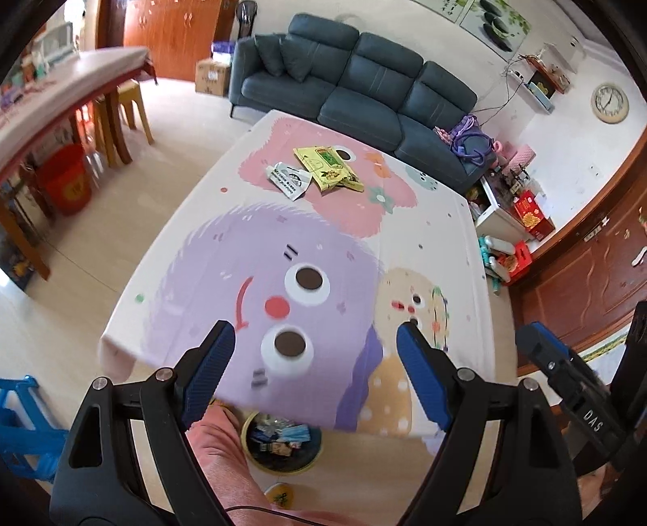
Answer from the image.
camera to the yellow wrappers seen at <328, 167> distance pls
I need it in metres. 0.489
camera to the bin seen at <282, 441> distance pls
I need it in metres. 0.645
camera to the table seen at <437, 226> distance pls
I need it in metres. 0.556
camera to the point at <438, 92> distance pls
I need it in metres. 1.681
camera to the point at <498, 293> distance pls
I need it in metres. 1.609
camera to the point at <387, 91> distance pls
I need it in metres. 1.749
